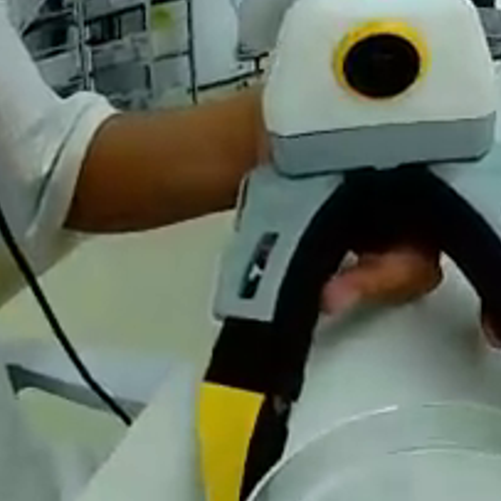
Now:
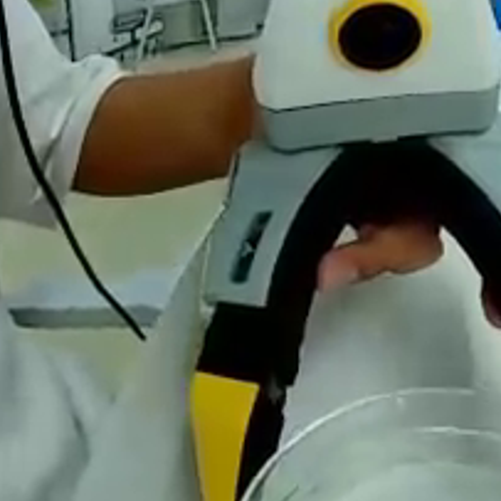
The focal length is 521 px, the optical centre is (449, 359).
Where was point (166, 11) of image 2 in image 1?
hidden
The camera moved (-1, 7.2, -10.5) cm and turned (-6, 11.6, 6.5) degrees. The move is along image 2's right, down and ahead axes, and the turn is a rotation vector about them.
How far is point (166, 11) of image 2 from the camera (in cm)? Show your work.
In image 1: hidden, so can't triangulate
Depth by eye ≈ 450.8 cm
